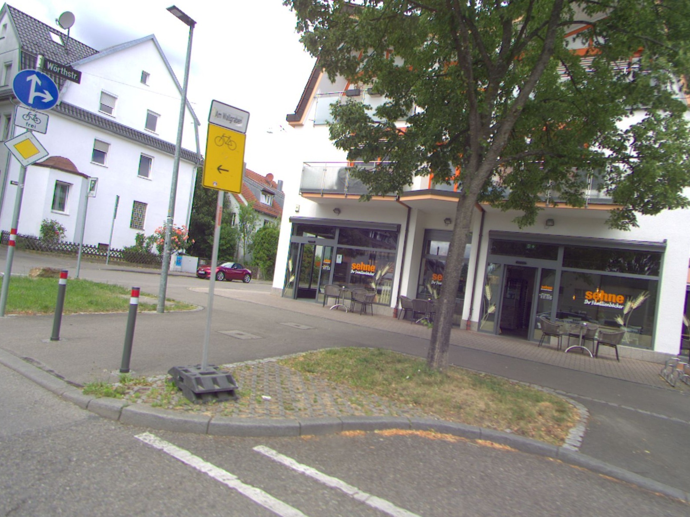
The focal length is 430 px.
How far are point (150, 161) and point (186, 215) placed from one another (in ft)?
14.0

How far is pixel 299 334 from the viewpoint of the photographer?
866 cm

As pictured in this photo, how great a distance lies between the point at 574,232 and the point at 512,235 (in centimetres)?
168

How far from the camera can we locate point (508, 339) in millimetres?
11990

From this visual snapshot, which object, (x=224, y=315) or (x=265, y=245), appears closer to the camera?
(x=224, y=315)

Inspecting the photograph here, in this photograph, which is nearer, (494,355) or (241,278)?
(494,355)

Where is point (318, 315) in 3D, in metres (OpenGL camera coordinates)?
(-0.73, -1.56, -12.05)

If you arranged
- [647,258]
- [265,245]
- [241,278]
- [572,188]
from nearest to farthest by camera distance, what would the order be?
[572,188] → [647,258] → [241,278] → [265,245]

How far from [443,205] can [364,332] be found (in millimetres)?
5342

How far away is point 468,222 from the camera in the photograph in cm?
605

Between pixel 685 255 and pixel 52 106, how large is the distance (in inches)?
557

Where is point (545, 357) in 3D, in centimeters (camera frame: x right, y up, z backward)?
(457, -217, -940)

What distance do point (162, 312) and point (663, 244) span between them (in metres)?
12.3

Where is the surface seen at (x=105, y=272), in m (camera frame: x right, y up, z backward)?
(-11.36, -0.64, -20.89)

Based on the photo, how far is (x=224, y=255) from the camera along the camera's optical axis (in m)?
37.8

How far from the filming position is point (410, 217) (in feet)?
47.4

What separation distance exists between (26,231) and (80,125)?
659 cm

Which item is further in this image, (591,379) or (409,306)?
(409,306)

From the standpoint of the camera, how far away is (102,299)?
31.9ft

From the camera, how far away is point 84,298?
966 cm

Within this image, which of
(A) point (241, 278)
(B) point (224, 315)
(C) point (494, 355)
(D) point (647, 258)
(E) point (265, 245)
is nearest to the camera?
(C) point (494, 355)

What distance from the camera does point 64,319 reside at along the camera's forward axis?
291 inches

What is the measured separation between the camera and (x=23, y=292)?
9.44m
